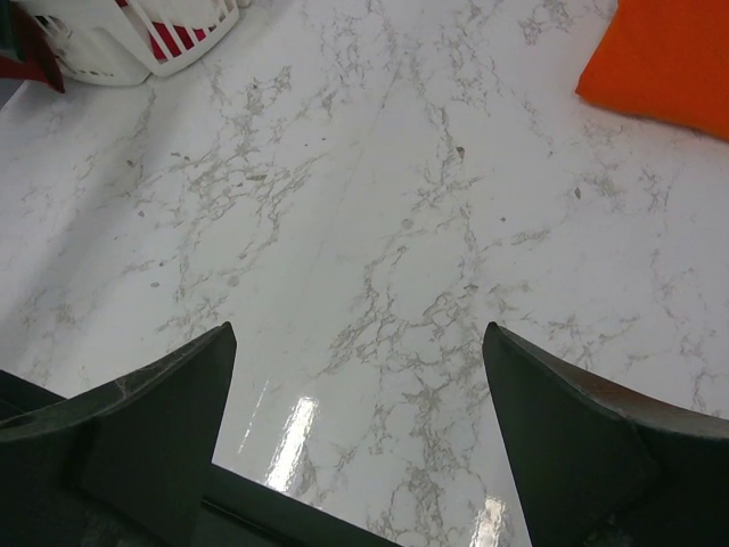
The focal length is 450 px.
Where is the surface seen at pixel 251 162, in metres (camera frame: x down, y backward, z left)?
(-0.137, -0.540, 0.135)

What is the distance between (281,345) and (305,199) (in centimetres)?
16.9

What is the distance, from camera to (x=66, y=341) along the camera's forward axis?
47.9cm

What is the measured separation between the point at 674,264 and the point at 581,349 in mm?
121

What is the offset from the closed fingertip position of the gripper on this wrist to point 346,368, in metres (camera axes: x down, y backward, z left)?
(0.066, -0.264, 0.012)

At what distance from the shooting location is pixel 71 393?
17.77 inches

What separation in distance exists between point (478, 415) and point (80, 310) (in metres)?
0.437

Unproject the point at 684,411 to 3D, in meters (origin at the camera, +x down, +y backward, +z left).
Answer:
(0.025, -0.080, -0.059)

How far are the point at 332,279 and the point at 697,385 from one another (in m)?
0.330

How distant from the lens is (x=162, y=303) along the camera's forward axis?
18.81 inches

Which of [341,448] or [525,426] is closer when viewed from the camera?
[525,426]

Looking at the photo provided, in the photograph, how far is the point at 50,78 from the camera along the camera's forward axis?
0.596 meters

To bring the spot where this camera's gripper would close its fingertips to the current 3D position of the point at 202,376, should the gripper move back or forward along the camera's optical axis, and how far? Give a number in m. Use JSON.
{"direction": "back", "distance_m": 0.029}

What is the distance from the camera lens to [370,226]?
1.552 ft

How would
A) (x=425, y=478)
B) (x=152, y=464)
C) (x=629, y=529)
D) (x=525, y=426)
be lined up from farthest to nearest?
(x=425, y=478)
(x=525, y=426)
(x=152, y=464)
(x=629, y=529)

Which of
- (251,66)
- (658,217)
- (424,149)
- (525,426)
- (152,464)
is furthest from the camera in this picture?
(251,66)

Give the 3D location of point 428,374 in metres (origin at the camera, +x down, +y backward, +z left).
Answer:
(0.089, -0.398, -0.060)

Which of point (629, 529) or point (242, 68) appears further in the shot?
point (242, 68)

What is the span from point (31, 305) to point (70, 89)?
35.7cm

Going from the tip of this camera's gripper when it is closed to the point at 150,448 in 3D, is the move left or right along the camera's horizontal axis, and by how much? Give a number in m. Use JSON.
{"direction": "left", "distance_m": 0.042}

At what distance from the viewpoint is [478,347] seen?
401 millimetres

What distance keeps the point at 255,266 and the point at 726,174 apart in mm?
480

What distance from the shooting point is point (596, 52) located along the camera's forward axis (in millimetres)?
468

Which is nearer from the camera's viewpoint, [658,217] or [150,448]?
[150,448]

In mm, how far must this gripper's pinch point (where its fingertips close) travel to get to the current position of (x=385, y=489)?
267

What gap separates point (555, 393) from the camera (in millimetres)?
95

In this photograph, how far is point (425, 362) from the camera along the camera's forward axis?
0.403m
